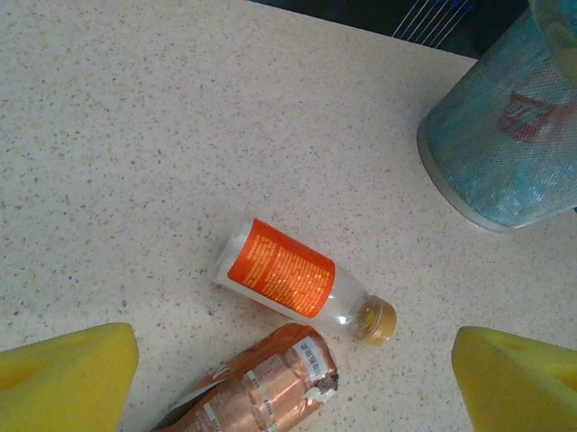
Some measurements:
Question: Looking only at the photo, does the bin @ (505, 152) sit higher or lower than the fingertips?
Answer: higher

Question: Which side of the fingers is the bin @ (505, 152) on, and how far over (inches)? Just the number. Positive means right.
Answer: 9.2

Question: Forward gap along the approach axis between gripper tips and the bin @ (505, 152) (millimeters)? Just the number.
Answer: 311

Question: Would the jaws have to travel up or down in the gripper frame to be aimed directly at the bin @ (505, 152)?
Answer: down

